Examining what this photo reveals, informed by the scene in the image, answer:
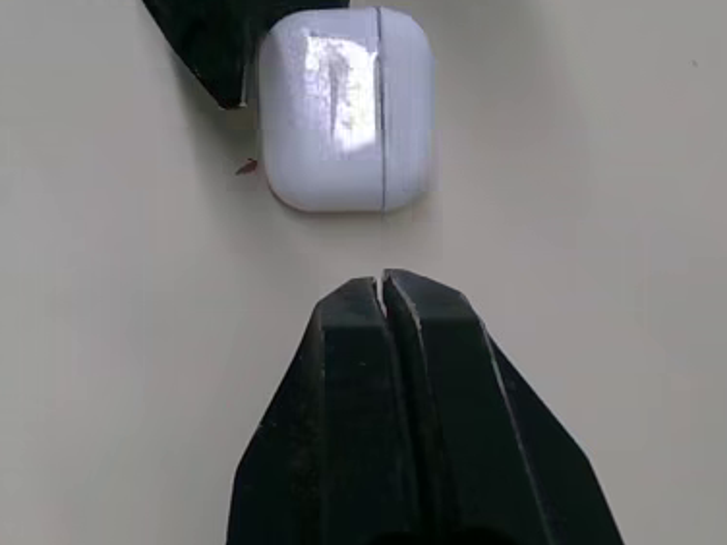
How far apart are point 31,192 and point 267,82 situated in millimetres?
64

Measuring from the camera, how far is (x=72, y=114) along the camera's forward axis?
186 mm

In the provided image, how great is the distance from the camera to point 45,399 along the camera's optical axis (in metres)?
0.170

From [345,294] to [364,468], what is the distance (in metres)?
0.026

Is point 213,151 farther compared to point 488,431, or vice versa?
point 213,151

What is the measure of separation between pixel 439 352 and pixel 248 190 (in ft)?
0.431

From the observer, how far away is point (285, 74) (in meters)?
0.184

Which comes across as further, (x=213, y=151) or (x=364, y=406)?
(x=213, y=151)

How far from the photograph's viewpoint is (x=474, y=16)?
0.224 metres

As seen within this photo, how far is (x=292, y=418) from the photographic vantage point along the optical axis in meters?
0.071

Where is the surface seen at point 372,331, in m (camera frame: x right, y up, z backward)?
(0.001, -0.006, -0.077)

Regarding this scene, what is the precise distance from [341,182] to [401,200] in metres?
0.017

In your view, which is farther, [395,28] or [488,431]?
[395,28]

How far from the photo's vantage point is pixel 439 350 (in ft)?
0.235

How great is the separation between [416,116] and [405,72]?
0.038 feet

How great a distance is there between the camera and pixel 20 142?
0.597ft

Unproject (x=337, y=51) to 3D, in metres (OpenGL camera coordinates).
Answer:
(-0.007, 0.055, -0.185)

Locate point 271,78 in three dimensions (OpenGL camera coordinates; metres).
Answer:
(-0.023, 0.048, -0.185)

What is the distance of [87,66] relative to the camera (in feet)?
0.622

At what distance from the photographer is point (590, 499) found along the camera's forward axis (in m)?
0.066

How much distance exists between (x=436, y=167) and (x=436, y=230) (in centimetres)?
1.8
